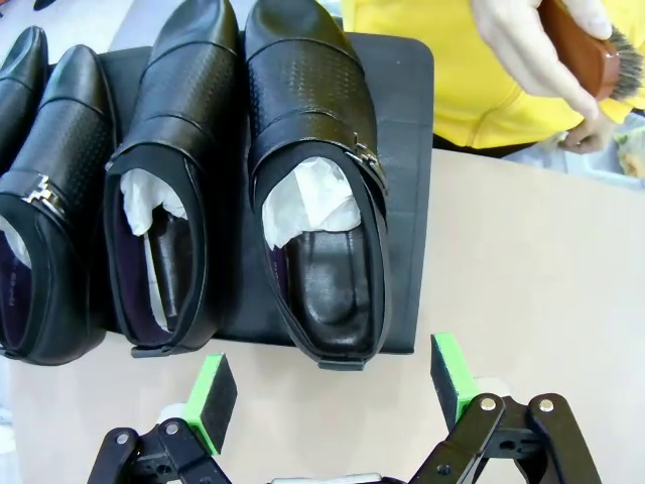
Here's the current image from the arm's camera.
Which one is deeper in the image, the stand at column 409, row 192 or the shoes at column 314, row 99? The stand.
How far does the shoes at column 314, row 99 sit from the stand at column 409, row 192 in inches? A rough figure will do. Approx. 4 inches.
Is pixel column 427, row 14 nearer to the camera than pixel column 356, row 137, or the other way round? Pixel column 356, row 137.
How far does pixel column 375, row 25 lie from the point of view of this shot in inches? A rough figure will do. Approx. 15 inches.
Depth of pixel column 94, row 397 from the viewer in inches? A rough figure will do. Approx. 13 inches.
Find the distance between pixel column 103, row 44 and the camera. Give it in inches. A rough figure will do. Approx. 59 inches.
